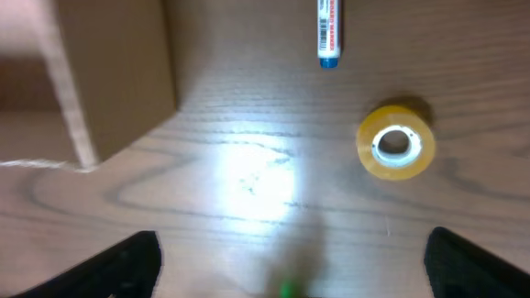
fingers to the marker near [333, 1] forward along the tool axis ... 136mm
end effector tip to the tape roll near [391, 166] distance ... 156mm
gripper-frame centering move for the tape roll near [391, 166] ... right 77mm and down 40mm
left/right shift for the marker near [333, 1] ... right 26mm
